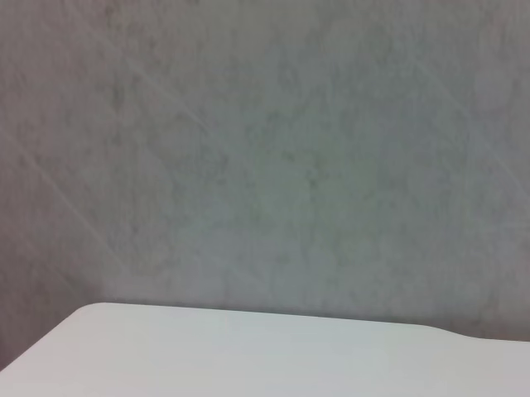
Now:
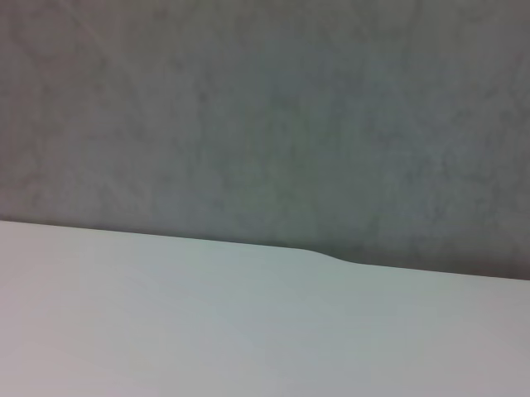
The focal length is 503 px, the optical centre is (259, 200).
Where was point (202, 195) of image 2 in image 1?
[316, 273]
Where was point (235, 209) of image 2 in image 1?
[349, 285]
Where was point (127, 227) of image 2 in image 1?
[247, 306]
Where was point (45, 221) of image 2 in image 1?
[176, 303]
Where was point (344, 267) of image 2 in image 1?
[467, 340]
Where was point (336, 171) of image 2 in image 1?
[448, 243]
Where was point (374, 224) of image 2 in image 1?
[492, 295]
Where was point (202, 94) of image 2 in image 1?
[312, 180]
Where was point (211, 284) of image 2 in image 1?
[337, 361]
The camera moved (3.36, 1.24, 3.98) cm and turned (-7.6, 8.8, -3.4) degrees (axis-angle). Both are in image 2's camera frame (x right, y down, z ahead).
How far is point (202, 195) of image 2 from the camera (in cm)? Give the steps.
Same point in image 1: (316, 273)
Lens distortion: small
Without the rotation = (316, 273) rotated by (7.6, -8.8, 3.4) degrees = (236, 206)
Shift in x = 236 - 202 = 34 px
Pixels from centre = 236 - 259 = -23 px
Depth = (focal length * move right - pixels from centre * move ahead) / shift = (503 * 3.36 - (-23) * 3.98) / 34 = (1690.08 - (-91.54)) / 34 = 1781.62 / 34 = 52.4 cm
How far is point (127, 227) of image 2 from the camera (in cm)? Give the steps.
Same point in image 1: (247, 306)
Lens distortion: small
Without the rotation = (247, 306) rotated by (7.6, -8.8, 3.4) degrees = (165, 236)
Shift in x = 165 - 127 = 38 px
Pixels from centre = 165 - 259 = -94 px
Depth = (focal length * move right - pixels from centre * move ahead) / shift = (503 * 3.36 - (-94) * 3.98) / 38 = (1690.08 - (-374.12)) / 38 = 2064.2 / 38 = 54.3 cm
